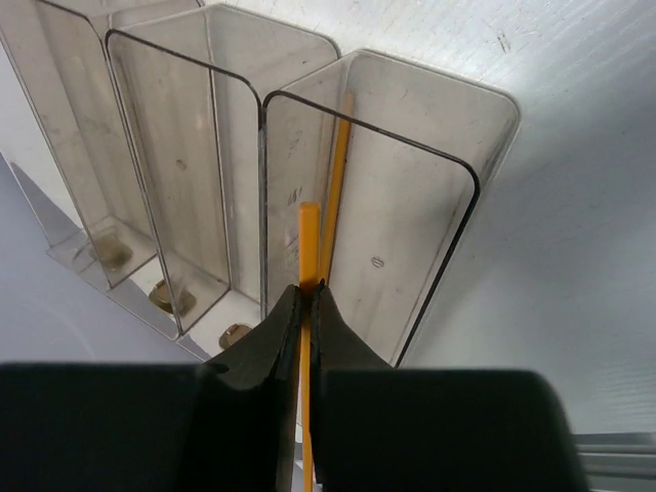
Q1. Work out how far the spot at (51, 39) is from the spot at (105, 230). Measure in centimetres. Format: JSON
A1. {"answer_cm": 16.3}

Q2. Estimate the distance between the camera and the spot at (51, 39). Measure in centimetres. Format: JSON
A2. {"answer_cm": 27.7}

Q3. How far is the spot at (640, 416) from the spot at (7, 301)? Measure in centimetres. Format: JSON
A3. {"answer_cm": 56.4}

Q4. the spot at (198, 162) or the spot at (7, 301) nearer to camera
Format: JSON
A4. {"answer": "spot at (198, 162)"}

